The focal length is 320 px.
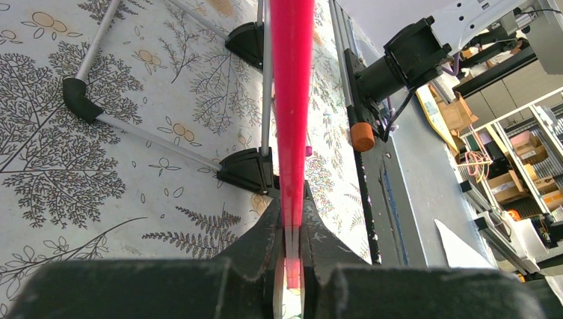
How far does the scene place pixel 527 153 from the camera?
138.92 inches

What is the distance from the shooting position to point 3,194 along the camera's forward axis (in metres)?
0.140

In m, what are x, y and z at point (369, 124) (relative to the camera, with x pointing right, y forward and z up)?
(0.124, 0.447, 0.049)

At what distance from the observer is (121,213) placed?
0.170 meters

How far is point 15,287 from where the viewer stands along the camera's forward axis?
12.8 cm

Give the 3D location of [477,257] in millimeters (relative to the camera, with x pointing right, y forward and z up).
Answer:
(392, 616, -197)

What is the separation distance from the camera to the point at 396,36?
0.487 meters

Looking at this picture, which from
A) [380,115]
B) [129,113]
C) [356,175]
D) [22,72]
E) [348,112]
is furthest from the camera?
[380,115]

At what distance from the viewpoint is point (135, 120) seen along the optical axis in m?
0.205

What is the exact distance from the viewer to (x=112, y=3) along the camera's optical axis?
9.24 inches

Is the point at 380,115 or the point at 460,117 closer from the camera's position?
the point at 380,115

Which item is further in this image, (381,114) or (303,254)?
(381,114)

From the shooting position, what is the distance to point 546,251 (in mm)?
881

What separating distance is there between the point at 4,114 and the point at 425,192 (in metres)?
0.583

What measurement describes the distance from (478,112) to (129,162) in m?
4.599

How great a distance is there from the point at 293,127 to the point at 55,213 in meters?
0.138

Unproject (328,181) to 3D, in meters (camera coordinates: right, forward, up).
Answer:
(0.051, 0.344, -0.024)

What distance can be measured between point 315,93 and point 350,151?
89 millimetres

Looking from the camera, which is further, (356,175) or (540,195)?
(540,195)

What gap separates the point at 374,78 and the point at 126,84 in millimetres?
408

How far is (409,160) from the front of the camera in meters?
0.590

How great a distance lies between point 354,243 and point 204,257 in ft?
0.592

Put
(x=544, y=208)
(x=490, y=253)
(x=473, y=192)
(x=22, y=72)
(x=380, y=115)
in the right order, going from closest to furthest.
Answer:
(x=22, y=72) → (x=380, y=115) → (x=490, y=253) → (x=473, y=192) → (x=544, y=208)
